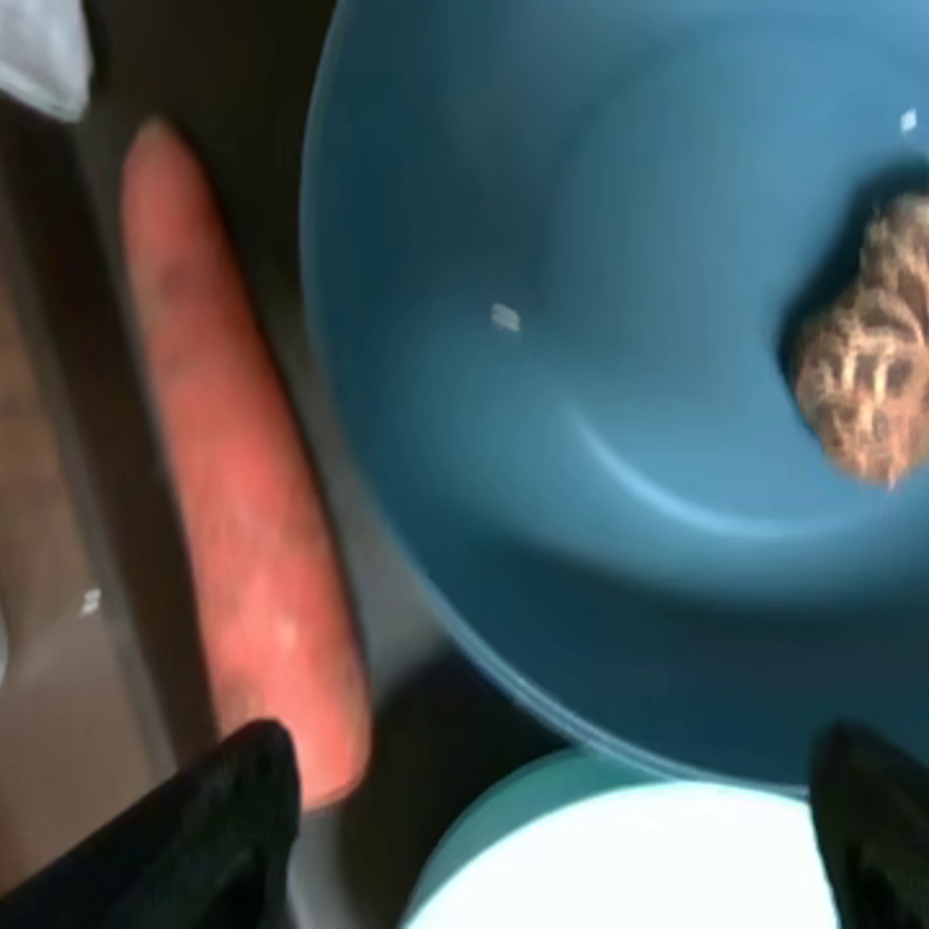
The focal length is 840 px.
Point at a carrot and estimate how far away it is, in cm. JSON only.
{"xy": [274, 615], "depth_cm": 15.8}
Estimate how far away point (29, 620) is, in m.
0.18
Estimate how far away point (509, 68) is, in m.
0.17
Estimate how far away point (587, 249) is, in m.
0.18
